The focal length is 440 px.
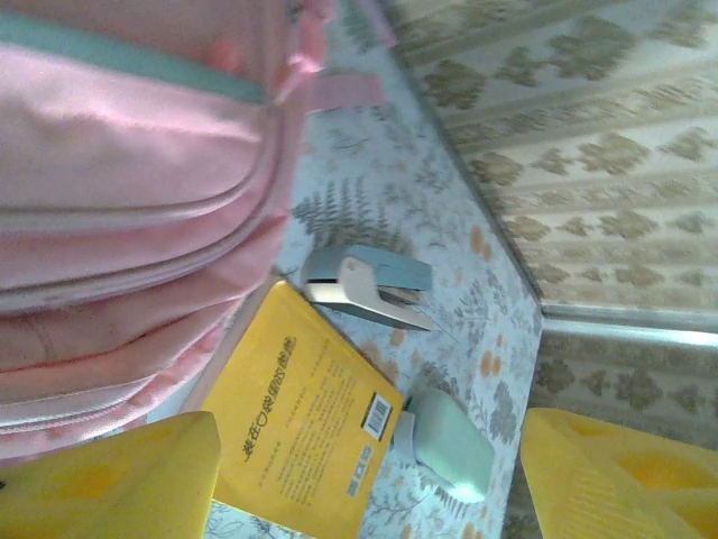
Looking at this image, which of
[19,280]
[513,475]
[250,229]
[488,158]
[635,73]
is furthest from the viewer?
[513,475]

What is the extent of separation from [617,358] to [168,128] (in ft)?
2.790

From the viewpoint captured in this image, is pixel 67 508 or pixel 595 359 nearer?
pixel 67 508

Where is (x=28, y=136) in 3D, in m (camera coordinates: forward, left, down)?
(0.128, 0.099, -0.039)

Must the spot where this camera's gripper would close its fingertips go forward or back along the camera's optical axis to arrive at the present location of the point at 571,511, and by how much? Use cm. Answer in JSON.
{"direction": "back", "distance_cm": 2.0}

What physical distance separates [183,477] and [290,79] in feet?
0.708

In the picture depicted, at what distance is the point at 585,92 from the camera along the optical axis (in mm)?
434

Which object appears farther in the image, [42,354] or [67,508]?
[42,354]

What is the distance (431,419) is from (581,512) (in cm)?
37.9

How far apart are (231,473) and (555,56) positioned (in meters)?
0.446

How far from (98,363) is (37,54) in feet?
0.325

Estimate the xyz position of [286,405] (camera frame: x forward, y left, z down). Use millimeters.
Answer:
(312, 55, 97)

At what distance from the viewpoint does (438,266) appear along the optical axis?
20.02 inches

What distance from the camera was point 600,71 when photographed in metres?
0.408

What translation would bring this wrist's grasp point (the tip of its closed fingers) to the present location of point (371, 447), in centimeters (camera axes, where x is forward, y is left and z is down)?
(30.0, -0.6, 12.6)

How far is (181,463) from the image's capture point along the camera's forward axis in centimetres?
7.7

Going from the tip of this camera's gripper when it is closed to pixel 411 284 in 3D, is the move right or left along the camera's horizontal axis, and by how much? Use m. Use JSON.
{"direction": "right", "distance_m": 0.042}

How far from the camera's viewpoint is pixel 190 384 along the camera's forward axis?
269 millimetres

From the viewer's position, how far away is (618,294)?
75.0 cm

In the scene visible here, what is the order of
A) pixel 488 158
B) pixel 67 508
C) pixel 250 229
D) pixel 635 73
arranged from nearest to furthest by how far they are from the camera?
pixel 67 508 → pixel 250 229 → pixel 635 73 → pixel 488 158

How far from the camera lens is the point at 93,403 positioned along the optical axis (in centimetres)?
14.5

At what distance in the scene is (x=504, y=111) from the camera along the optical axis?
488 mm

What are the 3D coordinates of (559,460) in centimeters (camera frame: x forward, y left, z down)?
(7.7, -3.5, 3.4)

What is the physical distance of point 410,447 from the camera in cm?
41.7

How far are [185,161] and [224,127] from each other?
0.078 ft

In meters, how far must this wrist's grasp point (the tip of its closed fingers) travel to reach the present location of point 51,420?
0.109
